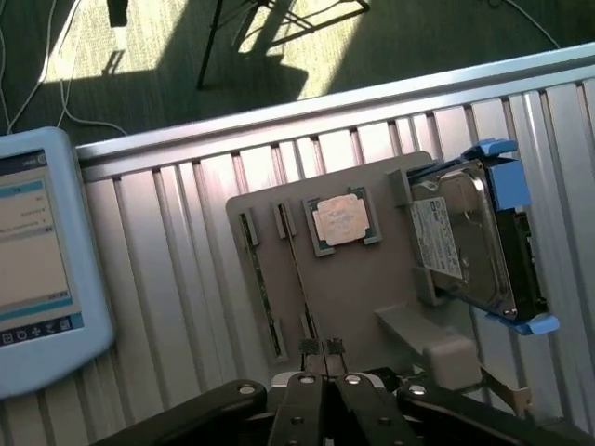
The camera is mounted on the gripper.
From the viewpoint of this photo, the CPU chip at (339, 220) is 0.344 meters away.
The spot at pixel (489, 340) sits 0.370 meters from the camera.
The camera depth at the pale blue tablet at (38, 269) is 0.325 meters.
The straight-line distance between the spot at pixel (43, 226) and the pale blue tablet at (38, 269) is 0.039 meters.
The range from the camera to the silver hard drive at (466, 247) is 0.248 meters.
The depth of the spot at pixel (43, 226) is 0.325 meters.
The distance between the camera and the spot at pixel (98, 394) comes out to 0.359 meters.
